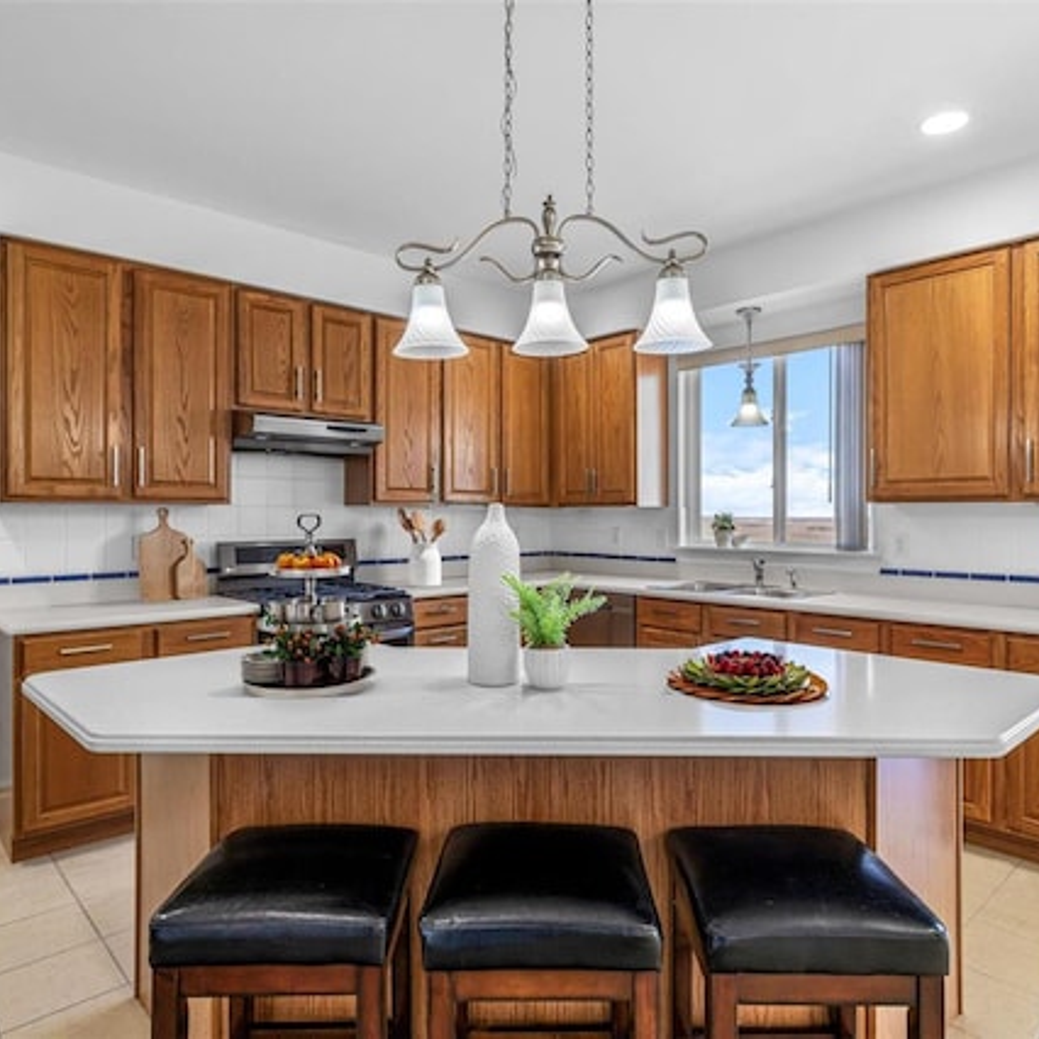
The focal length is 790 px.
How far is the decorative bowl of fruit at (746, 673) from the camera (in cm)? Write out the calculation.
Endpoints: (667, 676), (828, 684)
True size ≈ 36.7 cm
Size in the image = sqrt((828 - 667)^2 + (684 - 676)^2) = 161 px
Distance = focal length * true size / size in the image = 790 * 36.7 / 161 = 180.1 cm
